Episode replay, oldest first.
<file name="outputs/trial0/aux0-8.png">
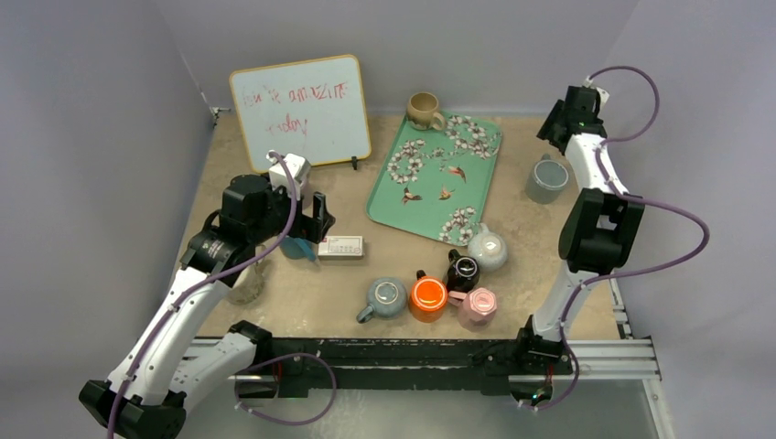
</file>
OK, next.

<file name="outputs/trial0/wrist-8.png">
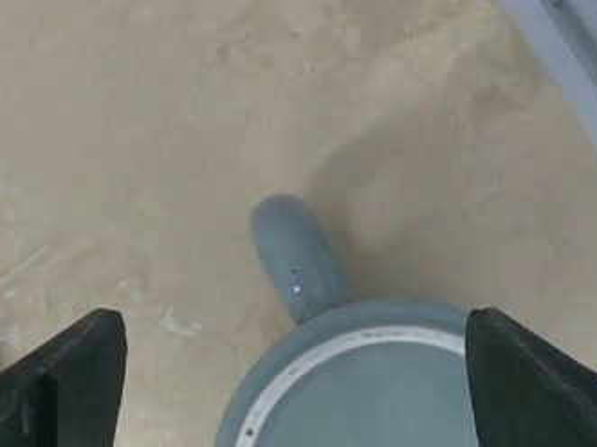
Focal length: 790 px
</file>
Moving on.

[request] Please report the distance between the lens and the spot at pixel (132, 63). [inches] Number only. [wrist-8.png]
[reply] 11.8
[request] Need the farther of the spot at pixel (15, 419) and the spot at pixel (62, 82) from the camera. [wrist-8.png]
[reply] spot at pixel (62, 82)
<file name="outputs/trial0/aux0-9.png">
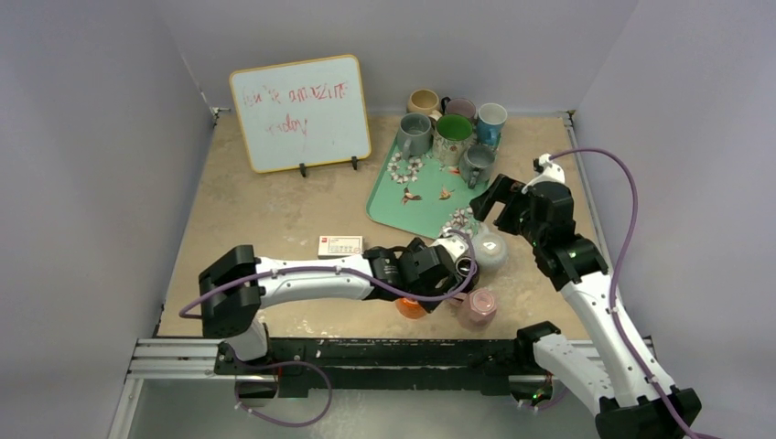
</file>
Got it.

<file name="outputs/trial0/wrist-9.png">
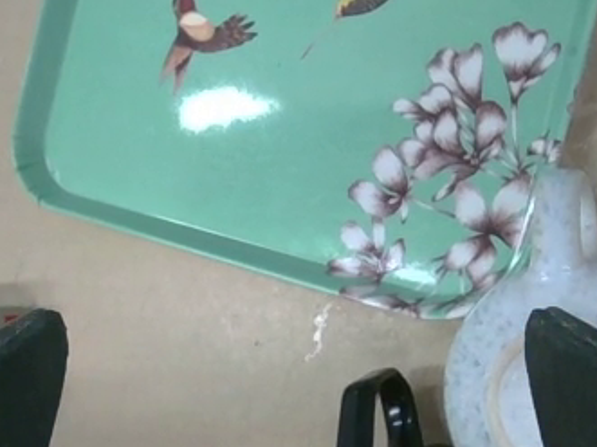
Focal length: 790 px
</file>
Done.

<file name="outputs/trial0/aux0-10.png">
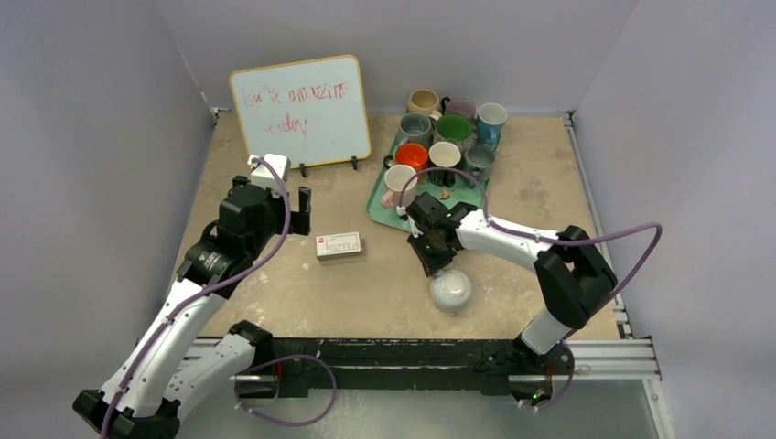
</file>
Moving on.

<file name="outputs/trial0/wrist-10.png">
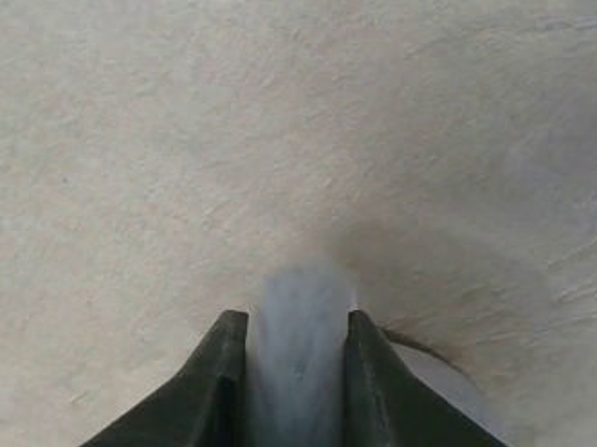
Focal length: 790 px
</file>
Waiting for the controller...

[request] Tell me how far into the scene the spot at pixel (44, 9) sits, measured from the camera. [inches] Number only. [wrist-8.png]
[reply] 11.9
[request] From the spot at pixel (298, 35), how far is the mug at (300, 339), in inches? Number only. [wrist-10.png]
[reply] 2.2
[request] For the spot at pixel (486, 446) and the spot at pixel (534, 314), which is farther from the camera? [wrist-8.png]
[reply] spot at pixel (534, 314)
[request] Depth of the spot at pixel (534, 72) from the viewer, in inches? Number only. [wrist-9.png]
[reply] 13.4
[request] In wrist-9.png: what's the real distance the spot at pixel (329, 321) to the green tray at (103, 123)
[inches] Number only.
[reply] 7.0
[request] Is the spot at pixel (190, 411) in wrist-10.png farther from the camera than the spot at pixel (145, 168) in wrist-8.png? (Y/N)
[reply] N
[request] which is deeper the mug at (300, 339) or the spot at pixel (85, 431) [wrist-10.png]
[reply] spot at pixel (85, 431)
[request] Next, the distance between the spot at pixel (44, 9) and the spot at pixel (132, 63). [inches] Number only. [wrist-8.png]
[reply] 1.6
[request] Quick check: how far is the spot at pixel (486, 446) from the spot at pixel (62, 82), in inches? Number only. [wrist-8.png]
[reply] 8.9
